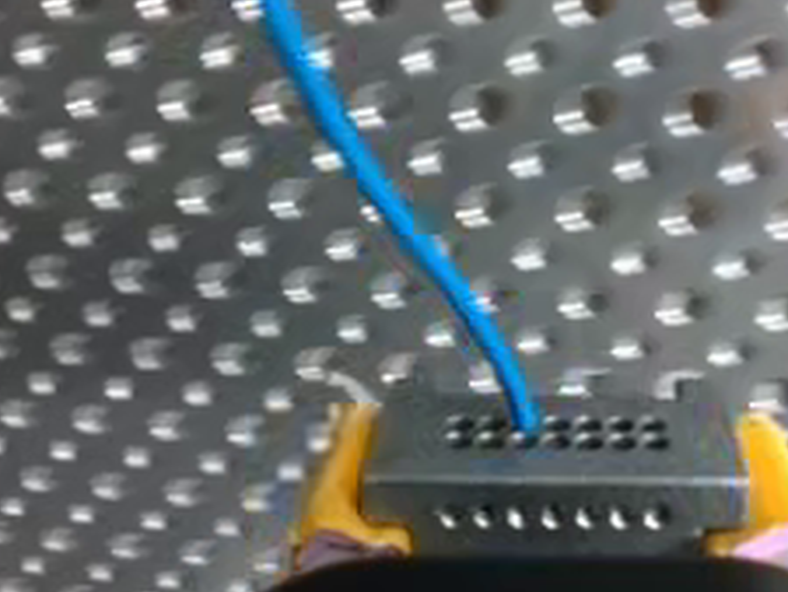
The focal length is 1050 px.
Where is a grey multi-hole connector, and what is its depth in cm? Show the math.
Location: (618, 481)
Opposite edges: (365, 467), (740, 467)
Size in the image = 740 - 365 = 375 px
True size ≈ 3.7 cm
Distance = focal length * true size / size in the image = 1050 * 3.7 / 375 = 10.4 cm
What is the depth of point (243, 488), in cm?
25.6
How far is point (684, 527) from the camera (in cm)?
10.5
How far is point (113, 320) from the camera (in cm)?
24.0
